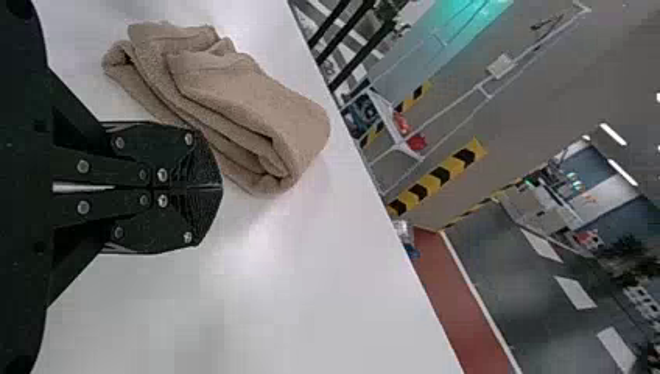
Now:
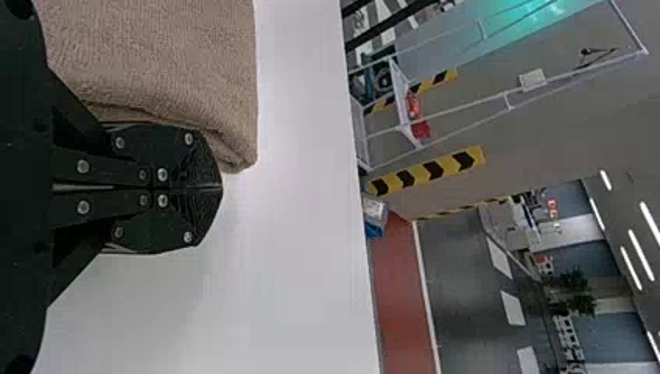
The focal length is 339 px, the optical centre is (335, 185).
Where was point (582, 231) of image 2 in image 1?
[616, 194]
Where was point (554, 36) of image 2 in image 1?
[506, 23]
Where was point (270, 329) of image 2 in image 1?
[334, 283]
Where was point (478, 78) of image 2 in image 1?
[452, 80]
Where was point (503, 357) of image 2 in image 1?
[586, 347]
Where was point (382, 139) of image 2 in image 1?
[383, 163]
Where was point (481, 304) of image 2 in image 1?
[541, 297]
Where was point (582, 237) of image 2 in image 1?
[619, 200]
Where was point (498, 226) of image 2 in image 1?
[527, 214]
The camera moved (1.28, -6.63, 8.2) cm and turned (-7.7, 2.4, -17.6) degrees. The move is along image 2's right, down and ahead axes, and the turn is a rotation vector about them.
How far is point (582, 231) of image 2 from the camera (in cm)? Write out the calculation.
Same point in image 1: (616, 194)
Lens distortion: small
Without the rotation = (616, 194) rotated by (7.7, -2.4, 17.6) degrees = (582, 229)
Disparity in y = 229 - 231 = -2 px, too small to triangulate
Estimated depth ≈ 1134.3 cm
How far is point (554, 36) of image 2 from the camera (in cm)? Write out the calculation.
Same point in image 1: (506, 23)
Lens distortion: small
Without the rotation = (506, 23) rotated by (7.7, -2.4, 17.6) degrees = (548, 30)
Disparity in x = 548 - 554 = -6 px, too small to triangulate
Estimated depth ≈ 193.9 cm
